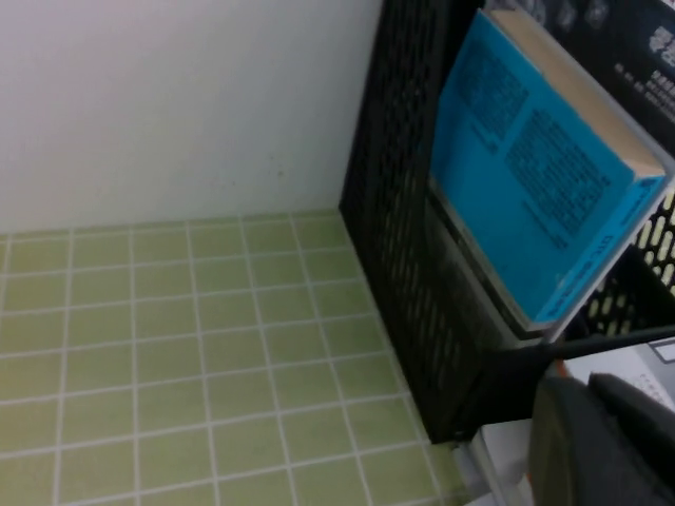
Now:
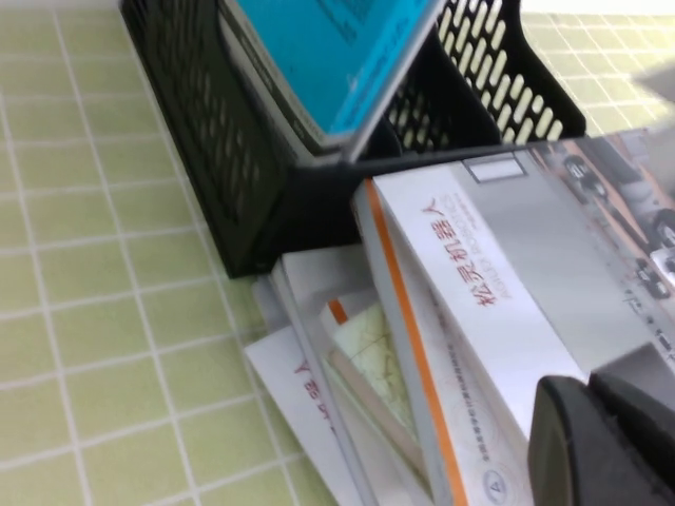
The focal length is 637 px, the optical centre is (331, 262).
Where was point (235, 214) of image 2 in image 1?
[438, 386]
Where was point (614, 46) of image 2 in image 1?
out of view
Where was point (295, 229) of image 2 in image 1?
[493, 402]
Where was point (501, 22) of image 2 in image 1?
out of view
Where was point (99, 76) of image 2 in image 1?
[324, 266]
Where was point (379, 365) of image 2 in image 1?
out of view
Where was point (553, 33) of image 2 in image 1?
out of view
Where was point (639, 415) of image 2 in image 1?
on the gripper
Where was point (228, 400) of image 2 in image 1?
out of view
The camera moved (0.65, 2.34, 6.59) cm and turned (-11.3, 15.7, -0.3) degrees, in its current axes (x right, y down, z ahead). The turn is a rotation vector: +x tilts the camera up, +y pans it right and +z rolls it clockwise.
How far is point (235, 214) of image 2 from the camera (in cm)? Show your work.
Match in image 1: (438, 386)
Lens distortion: small
Corrected for the turn = (438, 386) rotated by (11.3, -15.7, 0.3) degrees = (261, 258)
Disparity in y = 258 - 214 = 44 px
Pixels from centre = 258 - 262 = -4 px
Depth = (focal length * move down - pixels from centre * move ahead) / disparity = (637 * 2.34 - (-4) * 6.59) / 44 = (1490.58 - (-26.36)) / 44 = 1516.94 / 44 = 34.5 cm
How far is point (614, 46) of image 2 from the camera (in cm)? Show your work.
Match in image 1: out of view, so can't triangulate
Estimated depth: about 62.2 cm
